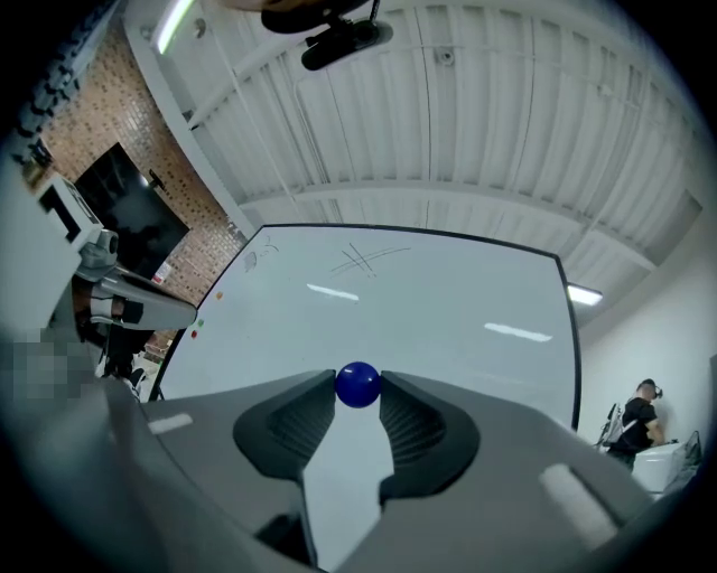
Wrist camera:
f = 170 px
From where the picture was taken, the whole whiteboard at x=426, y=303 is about 35.2 cm away.
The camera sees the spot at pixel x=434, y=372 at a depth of 27.0 cm.
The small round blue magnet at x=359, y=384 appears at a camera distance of 10.3 cm.
